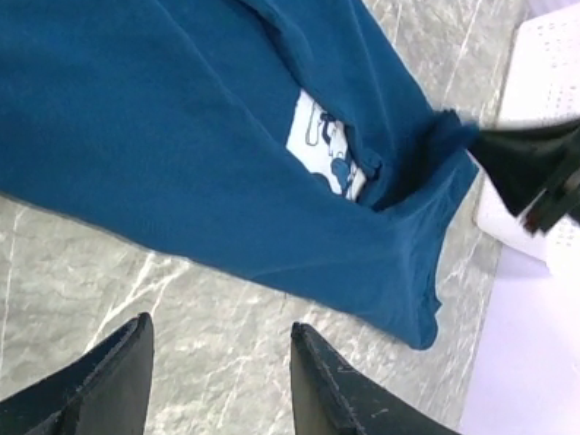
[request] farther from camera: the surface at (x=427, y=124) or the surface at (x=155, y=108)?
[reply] The surface at (x=427, y=124)
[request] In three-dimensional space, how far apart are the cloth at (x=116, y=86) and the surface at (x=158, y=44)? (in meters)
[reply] 0.031 metres
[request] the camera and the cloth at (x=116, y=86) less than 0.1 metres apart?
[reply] No
